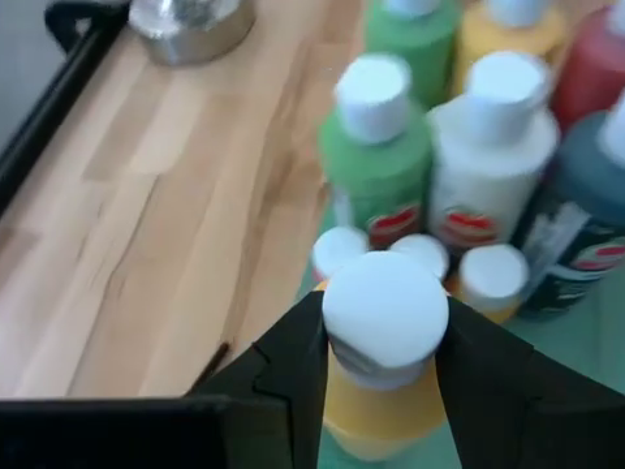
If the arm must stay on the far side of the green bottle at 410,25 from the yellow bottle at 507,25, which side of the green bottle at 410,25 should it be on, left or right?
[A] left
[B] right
[A] left
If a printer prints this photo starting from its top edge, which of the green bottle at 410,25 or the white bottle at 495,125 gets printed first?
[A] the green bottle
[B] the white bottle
[A] the green bottle
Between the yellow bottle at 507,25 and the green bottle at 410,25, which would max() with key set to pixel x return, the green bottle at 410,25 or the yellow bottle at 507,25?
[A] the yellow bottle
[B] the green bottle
[A] the yellow bottle
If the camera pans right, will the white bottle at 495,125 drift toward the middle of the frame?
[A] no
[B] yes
[B] yes
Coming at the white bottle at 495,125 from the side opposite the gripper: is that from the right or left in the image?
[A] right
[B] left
[A] right
